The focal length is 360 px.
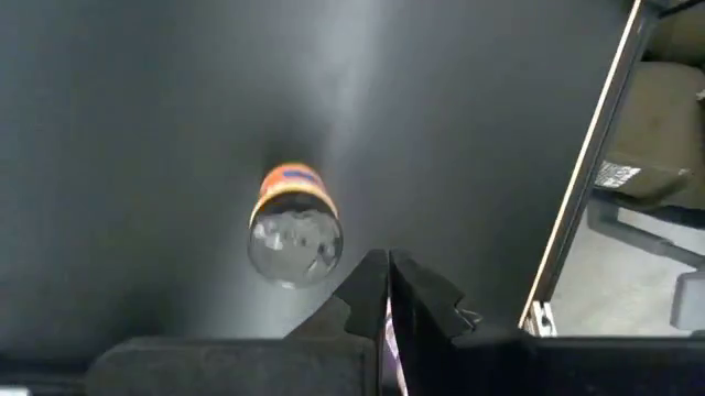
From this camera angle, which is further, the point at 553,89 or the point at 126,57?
the point at 553,89

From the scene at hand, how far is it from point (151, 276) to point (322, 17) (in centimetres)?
22.9

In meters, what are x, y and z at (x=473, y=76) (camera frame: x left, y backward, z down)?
(-0.093, -0.280, -0.098)

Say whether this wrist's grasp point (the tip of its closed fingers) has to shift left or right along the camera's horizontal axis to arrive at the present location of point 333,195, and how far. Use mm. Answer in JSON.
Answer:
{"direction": "left", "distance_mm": 28}

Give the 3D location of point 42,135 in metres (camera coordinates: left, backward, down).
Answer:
(0.207, -0.233, -0.043)

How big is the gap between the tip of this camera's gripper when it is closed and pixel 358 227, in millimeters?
183

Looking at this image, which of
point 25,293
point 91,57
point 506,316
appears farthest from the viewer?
point 506,316

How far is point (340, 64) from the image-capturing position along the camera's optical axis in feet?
0.85

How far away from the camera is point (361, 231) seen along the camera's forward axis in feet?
0.96

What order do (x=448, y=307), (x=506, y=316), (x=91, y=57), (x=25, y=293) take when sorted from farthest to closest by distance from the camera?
1. (x=506, y=316)
2. (x=25, y=293)
3. (x=91, y=57)
4. (x=448, y=307)

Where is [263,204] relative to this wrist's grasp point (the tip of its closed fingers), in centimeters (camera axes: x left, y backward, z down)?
(5.6, -6.8, -1.8)

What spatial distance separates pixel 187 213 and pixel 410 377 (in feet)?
0.75

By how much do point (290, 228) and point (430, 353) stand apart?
0.11m

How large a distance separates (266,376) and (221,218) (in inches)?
9.90

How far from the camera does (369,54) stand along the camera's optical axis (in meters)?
0.26

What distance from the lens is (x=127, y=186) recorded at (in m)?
0.25

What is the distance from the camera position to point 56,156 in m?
0.24

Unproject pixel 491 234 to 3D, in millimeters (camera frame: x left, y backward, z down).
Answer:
(-122, -319, 30)

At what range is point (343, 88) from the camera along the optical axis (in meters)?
0.26

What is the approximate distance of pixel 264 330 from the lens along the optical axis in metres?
0.30

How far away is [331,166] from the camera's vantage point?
0.904 feet

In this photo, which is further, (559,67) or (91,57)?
(559,67)

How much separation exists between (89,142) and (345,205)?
0.601 feet

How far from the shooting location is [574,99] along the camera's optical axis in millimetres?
302

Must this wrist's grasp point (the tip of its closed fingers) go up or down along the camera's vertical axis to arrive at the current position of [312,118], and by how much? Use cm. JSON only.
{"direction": "up", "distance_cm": 8.0}

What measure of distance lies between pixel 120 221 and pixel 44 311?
90mm

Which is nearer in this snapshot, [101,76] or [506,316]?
[101,76]
